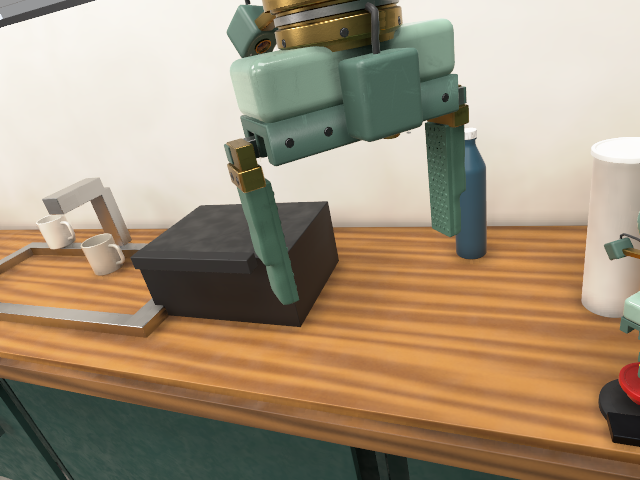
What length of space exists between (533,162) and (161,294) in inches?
36.72

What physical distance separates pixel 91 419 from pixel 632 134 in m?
1.507

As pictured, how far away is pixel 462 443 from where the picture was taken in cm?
62.5

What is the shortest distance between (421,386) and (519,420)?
0.150m

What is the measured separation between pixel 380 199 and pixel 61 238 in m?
1.090

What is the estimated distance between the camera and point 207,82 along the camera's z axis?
1.210 meters

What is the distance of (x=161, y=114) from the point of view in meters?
1.315

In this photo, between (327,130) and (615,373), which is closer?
(327,130)

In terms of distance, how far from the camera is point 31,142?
1.566 metres

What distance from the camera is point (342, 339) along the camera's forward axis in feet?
2.767

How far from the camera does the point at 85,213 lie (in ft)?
5.428

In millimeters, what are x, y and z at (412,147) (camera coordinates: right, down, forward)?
(238, -238, 1103)

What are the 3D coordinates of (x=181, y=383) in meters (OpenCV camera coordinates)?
(-0.266, 0.276, 0.826)

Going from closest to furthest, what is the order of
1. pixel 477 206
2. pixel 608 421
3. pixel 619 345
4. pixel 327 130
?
1. pixel 327 130
2. pixel 608 421
3. pixel 619 345
4. pixel 477 206

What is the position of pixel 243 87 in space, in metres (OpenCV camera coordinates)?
(-0.037, -0.073, 0.205)

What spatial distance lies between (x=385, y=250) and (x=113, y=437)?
90.5 centimetres

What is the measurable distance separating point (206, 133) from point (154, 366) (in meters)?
0.714

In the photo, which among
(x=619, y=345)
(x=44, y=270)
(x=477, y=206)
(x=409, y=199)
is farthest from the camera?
(x=44, y=270)

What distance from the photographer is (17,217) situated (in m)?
1.813

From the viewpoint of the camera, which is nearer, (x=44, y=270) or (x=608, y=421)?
(x=608, y=421)

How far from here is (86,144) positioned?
1.479 metres

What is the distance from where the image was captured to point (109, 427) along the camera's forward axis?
116.2 cm
